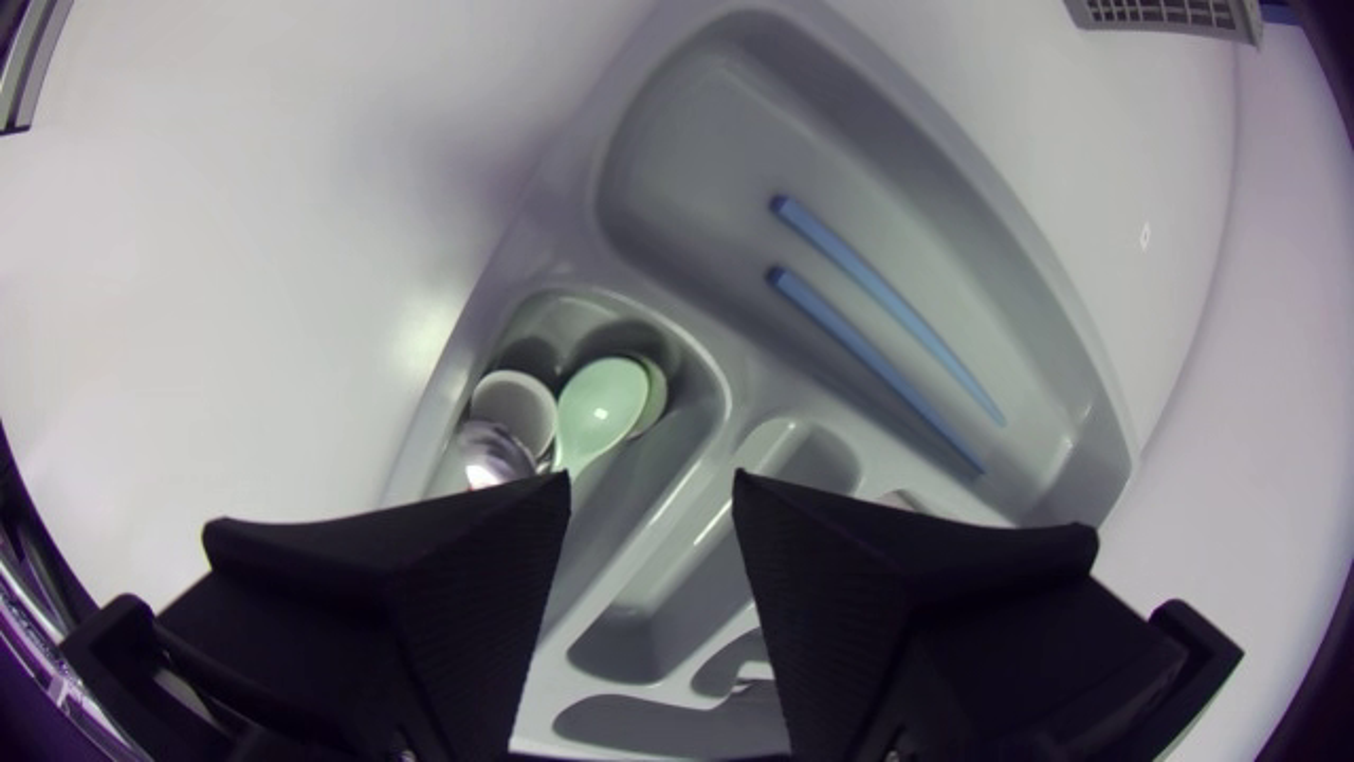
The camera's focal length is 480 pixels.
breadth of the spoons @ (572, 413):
2.4 cm
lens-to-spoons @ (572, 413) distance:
14.2 cm
